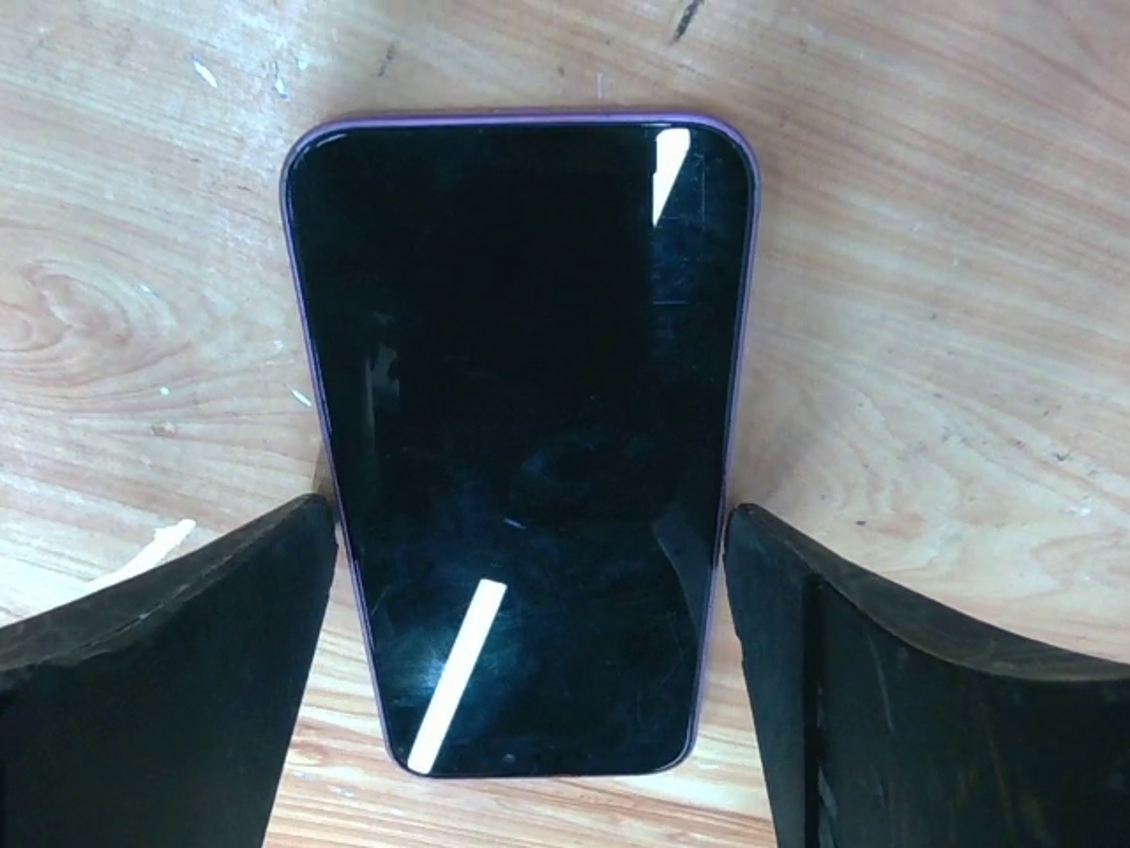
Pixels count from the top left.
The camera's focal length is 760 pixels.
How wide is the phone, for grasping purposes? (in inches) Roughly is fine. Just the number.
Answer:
3
